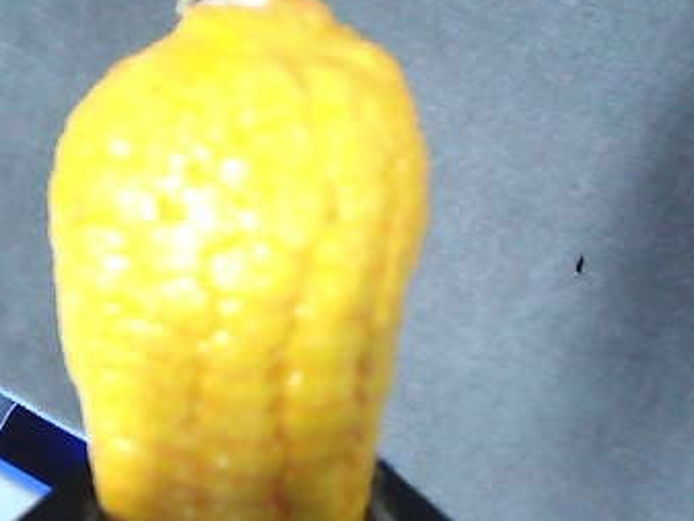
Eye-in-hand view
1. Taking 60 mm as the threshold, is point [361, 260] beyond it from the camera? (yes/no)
Yes.
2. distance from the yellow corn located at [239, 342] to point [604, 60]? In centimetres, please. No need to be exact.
28 cm.
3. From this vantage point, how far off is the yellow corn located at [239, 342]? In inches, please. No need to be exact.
4 in.
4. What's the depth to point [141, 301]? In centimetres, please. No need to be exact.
9 cm.
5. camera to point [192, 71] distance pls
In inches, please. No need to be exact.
4 in.
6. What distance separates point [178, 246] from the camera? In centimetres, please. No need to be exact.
9 cm.
